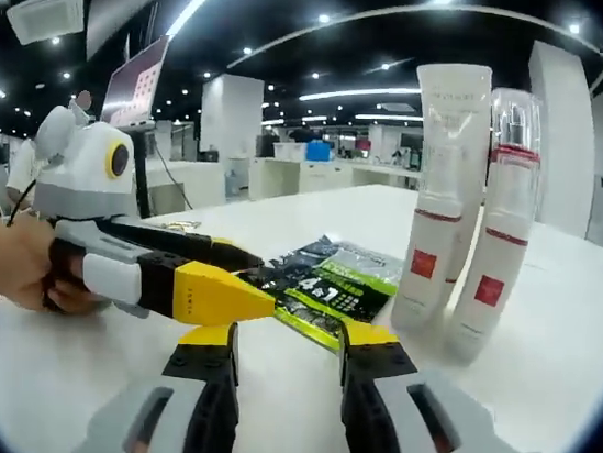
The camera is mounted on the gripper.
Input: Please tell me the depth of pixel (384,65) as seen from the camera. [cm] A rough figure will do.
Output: ~330 cm
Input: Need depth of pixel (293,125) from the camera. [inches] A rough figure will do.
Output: ~203 in
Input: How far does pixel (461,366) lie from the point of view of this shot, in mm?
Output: ~104 mm
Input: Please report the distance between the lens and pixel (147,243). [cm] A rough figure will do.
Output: ~14 cm
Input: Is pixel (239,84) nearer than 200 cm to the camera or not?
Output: Nope
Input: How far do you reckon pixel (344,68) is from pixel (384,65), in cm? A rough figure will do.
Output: ~85 cm
